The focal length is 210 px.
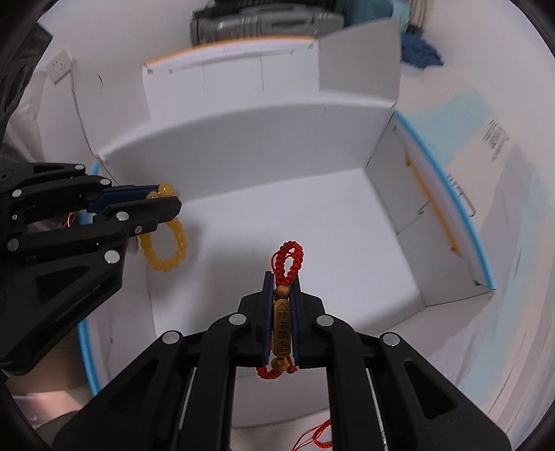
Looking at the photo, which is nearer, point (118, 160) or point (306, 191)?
point (118, 160)

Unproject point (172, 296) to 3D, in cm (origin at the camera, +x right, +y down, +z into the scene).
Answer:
(-12.6, 8.0, 21.3)

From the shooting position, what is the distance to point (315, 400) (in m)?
0.178

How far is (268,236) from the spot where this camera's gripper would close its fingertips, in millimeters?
127

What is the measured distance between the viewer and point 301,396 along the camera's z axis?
0.589ft

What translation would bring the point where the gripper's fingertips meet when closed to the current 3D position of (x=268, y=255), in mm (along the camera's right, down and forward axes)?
(-18, -4, 114)

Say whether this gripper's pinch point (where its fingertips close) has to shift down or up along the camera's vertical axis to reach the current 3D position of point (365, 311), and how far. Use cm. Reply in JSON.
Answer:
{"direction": "down", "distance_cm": 6.1}

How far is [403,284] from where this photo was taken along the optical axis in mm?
234

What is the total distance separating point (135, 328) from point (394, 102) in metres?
0.377

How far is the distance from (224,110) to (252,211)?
5.12 inches

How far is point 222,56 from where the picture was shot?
0.937ft

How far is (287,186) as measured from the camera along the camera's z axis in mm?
282

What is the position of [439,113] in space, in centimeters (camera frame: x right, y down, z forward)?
(45.3, -32.8, 43.1)

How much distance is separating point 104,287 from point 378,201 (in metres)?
0.308

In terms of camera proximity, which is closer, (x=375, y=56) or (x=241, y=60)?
(x=375, y=56)

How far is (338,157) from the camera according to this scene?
0.883ft

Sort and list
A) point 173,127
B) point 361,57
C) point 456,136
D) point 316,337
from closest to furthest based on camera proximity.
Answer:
point 316,337 < point 173,127 < point 361,57 < point 456,136

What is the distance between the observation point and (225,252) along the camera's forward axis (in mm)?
240

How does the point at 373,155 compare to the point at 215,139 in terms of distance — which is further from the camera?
the point at 373,155

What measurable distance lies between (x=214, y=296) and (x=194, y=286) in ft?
0.085

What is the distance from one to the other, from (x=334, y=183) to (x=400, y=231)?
11.2 centimetres

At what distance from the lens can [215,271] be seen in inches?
9.05

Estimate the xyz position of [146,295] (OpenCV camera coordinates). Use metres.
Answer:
(-0.157, 0.080, 0.202)

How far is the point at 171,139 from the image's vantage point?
0.172 m

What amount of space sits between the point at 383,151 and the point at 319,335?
9.94 inches

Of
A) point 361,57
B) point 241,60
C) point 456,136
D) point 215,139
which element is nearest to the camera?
point 215,139

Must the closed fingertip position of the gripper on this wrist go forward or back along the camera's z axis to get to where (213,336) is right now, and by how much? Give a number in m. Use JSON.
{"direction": "back", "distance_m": 0.065}
